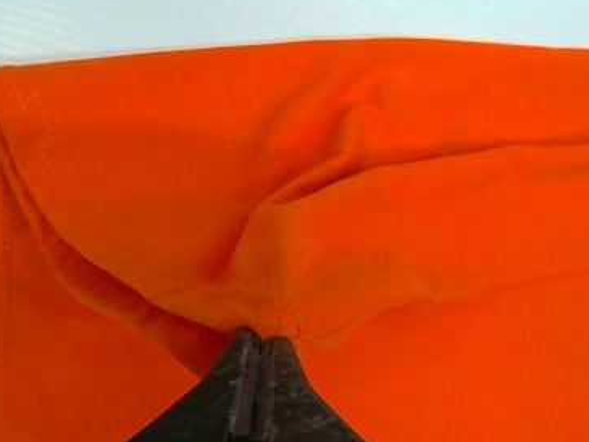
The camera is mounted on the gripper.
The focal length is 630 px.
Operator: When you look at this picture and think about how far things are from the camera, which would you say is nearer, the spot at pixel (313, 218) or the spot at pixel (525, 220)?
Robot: spot at pixel (313, 218)
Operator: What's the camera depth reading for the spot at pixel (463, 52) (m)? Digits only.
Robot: 0.337
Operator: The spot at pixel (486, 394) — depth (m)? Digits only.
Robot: 0.331
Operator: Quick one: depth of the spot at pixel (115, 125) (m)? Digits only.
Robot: 0.263
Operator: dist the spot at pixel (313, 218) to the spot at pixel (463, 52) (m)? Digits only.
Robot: 0.130
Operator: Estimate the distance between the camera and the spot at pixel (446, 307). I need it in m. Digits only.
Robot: 0.324
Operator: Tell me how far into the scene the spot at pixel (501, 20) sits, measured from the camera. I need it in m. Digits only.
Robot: 0.352
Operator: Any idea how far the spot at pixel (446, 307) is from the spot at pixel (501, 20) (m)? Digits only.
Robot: 0.159
